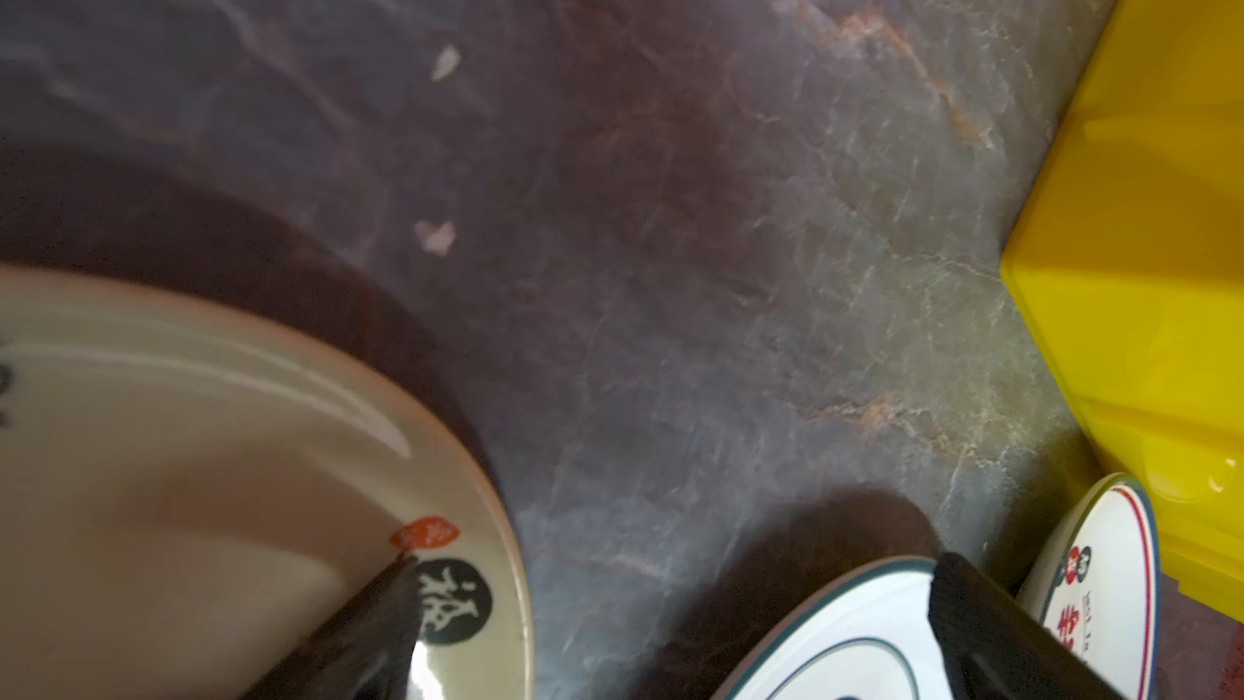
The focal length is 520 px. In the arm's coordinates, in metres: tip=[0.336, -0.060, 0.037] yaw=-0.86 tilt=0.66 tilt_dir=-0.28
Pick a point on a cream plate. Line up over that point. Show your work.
Cream plate: pixel (189, 470)
Going straight down, the gripper lands at: (596, 509)
Gap right in the picture ~ -0.067 m
Gap up in the picture ~ 0.028 m
Picture right, in the arm's axes = (cos(yaw), sin(yaw)) = (cos(-0.86), sin(-0.86)) = (0.652, -0.758)
Picture up, in the arm's axes = (-sin(yaw), cos(yaw)) = (0.758, 0.652)
Move = gap right * picture right + gap up * picture up = -0.067 * (0.652, -0.758) + 0.028 * (0.758, 0.652) = (-0.022, 0.069) m
New position = tip + move = (0.336, -0.060) + (-0.022, 0.069) = (0.314, 0.009) m
Distance to move = sqrt((-0.022)**2 + 0.069**2) = 0.072 m
Already lined up (within 0.02 m)? 0.072 >= 0.02, so no
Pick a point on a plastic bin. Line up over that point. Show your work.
Plastic bin: pixel (1214, 264)
Going straight down, the gripper lands at: (596, 509)
Gap right in the picture ~ 0.164 m
Gap up in the picture ~ 0.050 m
Picture right, in the arm's axes = (cos(yaw), sin(yaw)) = (cos(-0.86), sin(-0.86)) = (0.652, -0.758)
Picture up, in the arm's axes = (-sin(yaw), cos(yaw)) = (0.758, 0.652)
Move = gap right * picture right + gap up * picture up = 0.164 * (0.652, -0.758) + 0.050 * (0.758, 0.652) = (0.145, -0.092) m
New position = tip + move = (0.336, -0.060) + (0.145, -0.092) = (0.481, -0.152) m
Distance to move = sqrt(0.145**2 + (-0.092)**2) = 0.172 m
Already lined up (within 0.02 m)? 0.172 >= 0.02, so no
